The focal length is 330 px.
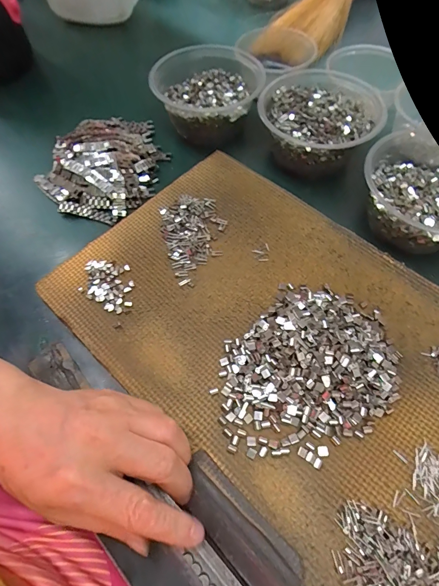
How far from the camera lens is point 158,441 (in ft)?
0.665

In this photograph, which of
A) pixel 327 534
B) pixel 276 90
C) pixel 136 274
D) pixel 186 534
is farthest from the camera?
pixel 276 90

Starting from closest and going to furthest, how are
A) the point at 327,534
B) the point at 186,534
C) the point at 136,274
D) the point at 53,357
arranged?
1. the point at 186,534
2. the point at 327,534
3. the point at 53,357
4. the point at 136,274

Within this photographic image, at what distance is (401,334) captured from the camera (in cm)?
29.5

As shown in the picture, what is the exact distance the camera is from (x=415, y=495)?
0.766 feet

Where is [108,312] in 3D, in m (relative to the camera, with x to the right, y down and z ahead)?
(-0.102, 0.018, 0.304)

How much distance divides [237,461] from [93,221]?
28.6 centimetres

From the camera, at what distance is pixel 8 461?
19.8 centimetres

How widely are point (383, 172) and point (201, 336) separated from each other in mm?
251

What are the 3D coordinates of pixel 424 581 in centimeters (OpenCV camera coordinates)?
(13.0, 18.2, 20.8)

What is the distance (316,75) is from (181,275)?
0.963ft

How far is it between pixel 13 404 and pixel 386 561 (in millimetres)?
262

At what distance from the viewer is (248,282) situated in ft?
1.051

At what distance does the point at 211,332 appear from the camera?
29.5cm

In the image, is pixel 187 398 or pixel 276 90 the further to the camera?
pixel 276 90

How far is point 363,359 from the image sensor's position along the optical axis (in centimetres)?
26.7

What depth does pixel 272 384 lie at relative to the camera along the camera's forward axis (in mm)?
265

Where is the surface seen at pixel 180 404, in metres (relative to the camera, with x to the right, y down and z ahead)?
(-0.031, 0.089, 0.265)

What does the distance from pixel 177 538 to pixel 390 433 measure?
0.171m

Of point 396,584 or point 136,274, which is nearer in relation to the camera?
point 396,584

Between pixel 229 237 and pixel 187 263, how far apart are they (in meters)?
0.054

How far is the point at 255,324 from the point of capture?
0.293m

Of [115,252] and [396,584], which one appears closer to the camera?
[396,584]
